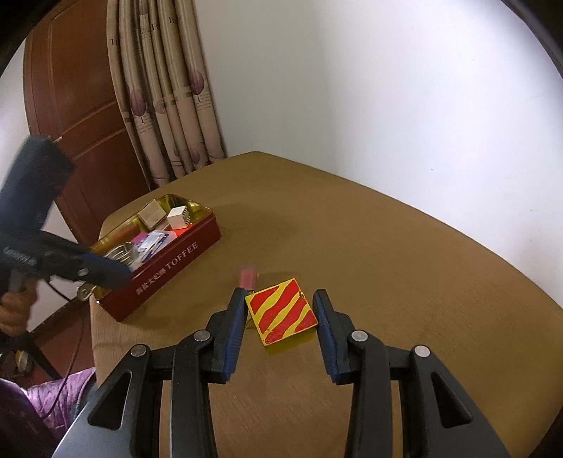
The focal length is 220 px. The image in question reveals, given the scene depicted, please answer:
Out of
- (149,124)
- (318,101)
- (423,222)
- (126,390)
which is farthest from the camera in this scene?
(149,124)

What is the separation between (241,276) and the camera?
0.296 meters

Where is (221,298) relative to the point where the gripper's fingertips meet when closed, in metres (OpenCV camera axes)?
(-0.069, 0.044, 0.142)

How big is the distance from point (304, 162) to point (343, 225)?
31.8 cm

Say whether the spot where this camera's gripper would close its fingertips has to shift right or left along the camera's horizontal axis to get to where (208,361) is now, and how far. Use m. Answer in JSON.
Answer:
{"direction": "left", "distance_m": 0.025}

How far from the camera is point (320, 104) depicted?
0.451 meters

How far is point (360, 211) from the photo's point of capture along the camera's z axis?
1.231 ft

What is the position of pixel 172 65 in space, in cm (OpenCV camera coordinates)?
(-43.3, -73.3, 64.2)

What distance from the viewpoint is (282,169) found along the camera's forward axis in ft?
1.857

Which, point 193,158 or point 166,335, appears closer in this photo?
point 166,335

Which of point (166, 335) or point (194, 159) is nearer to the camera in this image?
point (166, 335)

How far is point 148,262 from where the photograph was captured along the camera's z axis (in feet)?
0.885

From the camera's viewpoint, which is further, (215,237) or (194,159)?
(194,159)

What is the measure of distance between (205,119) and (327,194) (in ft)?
2.474

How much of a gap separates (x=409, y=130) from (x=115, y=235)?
61.0 cm

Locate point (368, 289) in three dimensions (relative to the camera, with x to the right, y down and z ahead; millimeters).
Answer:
(118, 66, 247)

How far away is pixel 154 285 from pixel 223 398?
194 mm

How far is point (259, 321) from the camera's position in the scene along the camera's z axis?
10.2cm

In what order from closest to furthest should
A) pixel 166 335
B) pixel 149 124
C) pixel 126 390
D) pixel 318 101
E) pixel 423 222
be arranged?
pixel 126 390 < pixel 166 335 < pixel 423 222 < pixel 318 101 < pixel 149 124

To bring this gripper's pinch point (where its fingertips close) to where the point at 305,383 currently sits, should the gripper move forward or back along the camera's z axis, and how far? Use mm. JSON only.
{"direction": "forward", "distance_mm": 44}

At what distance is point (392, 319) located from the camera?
0.207 m

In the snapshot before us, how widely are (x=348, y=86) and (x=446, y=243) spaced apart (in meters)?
0.368

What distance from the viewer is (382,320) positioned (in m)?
0.210

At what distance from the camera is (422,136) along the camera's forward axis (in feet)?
1.003

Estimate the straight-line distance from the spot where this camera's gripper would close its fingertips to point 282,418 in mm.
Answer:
131

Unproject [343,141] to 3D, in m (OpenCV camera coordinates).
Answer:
(0.166, -0.226, 0.463)

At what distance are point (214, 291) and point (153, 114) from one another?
90.3 cm
